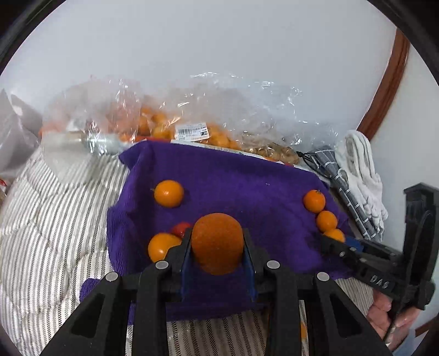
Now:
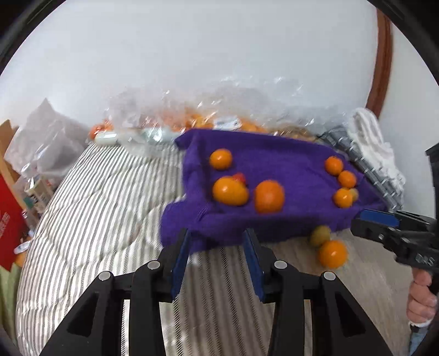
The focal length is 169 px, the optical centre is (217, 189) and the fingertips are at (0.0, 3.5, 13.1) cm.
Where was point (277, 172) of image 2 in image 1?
[242, 210]
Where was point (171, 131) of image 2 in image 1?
[119, 141]
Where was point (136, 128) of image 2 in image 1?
[82, 133]
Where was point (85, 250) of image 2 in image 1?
[25, 298]
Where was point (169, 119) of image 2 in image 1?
[120, 124]
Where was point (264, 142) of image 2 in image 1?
[232, 165]
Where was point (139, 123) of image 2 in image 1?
[85, 126]
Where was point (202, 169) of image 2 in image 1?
[134, 219]
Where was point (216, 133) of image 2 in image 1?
[172, 149]
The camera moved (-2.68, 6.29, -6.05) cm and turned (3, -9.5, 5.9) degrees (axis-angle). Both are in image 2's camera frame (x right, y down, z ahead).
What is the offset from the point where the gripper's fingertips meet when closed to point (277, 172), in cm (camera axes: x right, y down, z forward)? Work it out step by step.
Same point in image 1: (242, 210)
Lens distortion: small
With the camera's turn undone = (242, 210) rotated by (-3, 9.5, -5.9) degrees = (275, 216)
Disparity in y = 216 - 172 = 44 px
Pixels from centre = 216 - 189 = 27 px
Depth = (focal length × move down - pixels from centre × move ahead) / disparity = (169 × 6.29 - 27 × (-6.05)) / 44 = (1063.01 - (-163.35)) / 44 = 1226.36 / 44 = 27.9 cm
Right of the camera ≈ 10.4 cm
Down from the camera ≈ -2.8 cm
Offset = (right, down, depth) - fingertips = (10.4, -2.8, 27.9) - (0.0, 3.5, 13.1) = (10.4, -6.3, 14.8) cm
Between the fingers? no
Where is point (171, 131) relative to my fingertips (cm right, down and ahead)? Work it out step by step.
Same point in image 1: (119, 141)
Lens distortion: significant, but it mostly cancels in the depth
With the camera's turn undone = (119, 141) rotated by (-3, 9.5, -5.9) degrees = (151, 162)
Disparity in y = 162 - 131 = 31 px
Pixels from centre = 162 - 189 = -27 px
Depth = (focal length × move down - pixels from centre × move ahead) / disparity = (169 × 6.29 - (-27) × (-6.05)) / 31 = (1063.01 - 163.35) / 31 = 899.66 / 31 = 29.0 cm
Right of the camera ≈ -8.4 cm
Down from the camera ≈ -10.6 cm
Offset = (right, down, depth) - fingertips = (-8.4, -10.6, 29.0) - (0.0, 3.5, 13.1) = (-8.4, -14.1, 15.9) cm
Between the fingers? no
